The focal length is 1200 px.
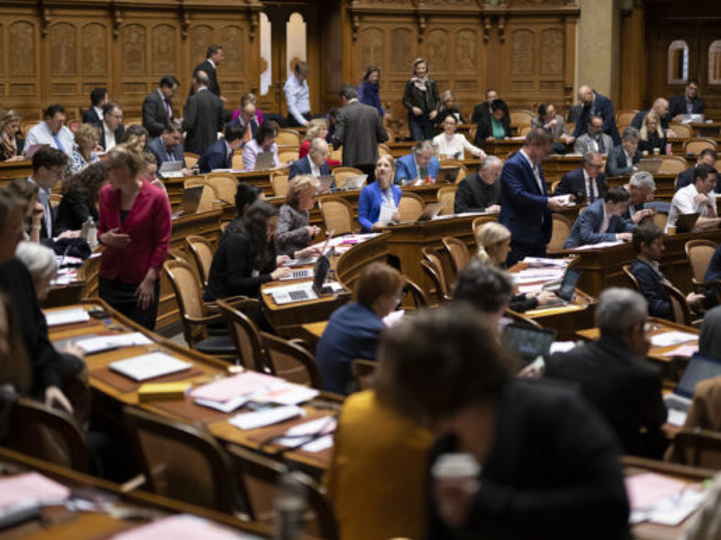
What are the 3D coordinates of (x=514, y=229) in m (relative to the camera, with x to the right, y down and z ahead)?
(1.29, -0.34, 10.02)

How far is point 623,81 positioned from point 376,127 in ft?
28.8

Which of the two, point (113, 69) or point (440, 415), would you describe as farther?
point (113, 69)

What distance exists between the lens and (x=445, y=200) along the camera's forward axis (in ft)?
38.8

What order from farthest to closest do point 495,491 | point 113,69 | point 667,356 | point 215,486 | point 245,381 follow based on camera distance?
point 113,69 > point 667,356 > point 245,381 > point 215,486 > point 495,491

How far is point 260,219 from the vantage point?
781cm

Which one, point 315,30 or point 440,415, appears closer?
point 440,415

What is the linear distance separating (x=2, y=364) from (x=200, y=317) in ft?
12.9

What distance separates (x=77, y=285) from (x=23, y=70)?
10.3 metres

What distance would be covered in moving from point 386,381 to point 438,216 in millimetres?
8312

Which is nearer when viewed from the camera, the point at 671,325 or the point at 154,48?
the point at 671,325

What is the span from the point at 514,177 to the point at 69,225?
142 inches

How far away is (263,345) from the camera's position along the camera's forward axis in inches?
236

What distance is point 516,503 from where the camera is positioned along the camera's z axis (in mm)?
2541

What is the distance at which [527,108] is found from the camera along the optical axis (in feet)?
67.3

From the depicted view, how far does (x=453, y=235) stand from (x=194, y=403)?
20.3 ft

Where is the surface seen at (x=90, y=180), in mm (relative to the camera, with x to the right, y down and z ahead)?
(-1898, -628, 8466)

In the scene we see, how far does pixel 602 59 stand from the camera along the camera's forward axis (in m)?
20.1

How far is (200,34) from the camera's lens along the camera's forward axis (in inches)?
722

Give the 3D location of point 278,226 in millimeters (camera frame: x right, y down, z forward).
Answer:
(-616, -327, 9075)

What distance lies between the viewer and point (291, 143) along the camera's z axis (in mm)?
16629

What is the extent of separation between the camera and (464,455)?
8.68 feet

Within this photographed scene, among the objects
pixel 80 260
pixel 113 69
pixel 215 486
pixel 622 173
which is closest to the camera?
pixel 215 486
